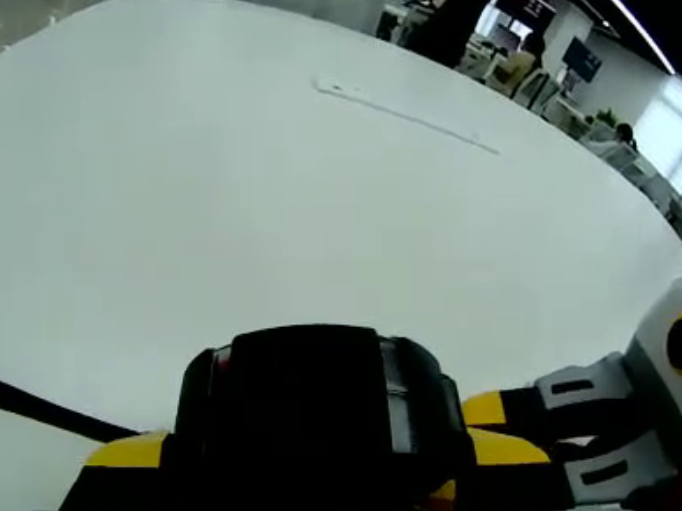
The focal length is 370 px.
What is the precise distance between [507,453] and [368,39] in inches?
38.32

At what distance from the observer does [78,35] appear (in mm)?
353

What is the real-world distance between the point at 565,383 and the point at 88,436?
0.739ft

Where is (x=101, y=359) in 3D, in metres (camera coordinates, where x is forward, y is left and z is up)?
(0.134, 0.105, -0.046)

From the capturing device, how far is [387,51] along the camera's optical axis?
79.9 cm

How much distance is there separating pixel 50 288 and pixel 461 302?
25.1 cm

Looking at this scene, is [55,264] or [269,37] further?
[269,37]

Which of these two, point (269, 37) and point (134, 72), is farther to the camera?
point (269, 37)

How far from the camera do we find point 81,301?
14.7 centimetres

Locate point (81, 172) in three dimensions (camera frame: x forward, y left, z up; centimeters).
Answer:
(20.1, 17.3, 5.5)

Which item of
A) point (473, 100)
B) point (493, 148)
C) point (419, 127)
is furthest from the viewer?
point (473, 100)

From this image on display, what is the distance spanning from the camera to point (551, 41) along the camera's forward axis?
14.090ft

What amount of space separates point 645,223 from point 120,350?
45.72 inches

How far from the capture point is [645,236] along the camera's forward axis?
67.6 centimetres

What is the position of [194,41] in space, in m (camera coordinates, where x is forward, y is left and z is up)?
(0.434, 0.206, 0.303)

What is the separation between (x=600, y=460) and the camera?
12.0 centimetres

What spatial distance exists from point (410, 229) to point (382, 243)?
1.47 inches

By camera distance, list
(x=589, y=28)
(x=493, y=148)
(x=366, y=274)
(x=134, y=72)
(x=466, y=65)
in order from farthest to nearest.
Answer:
1. (x=589, y=28)
2. (x=466, y=65)
3. (x=493, y=148)
4. (x=134, y=72)
5. (x=366, y=274)

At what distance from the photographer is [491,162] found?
48.0 cm

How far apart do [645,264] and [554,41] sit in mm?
5735

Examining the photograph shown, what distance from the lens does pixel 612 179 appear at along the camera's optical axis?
957 mm

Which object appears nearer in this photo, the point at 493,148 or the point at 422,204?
the point at 422,204

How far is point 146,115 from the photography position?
0.270m
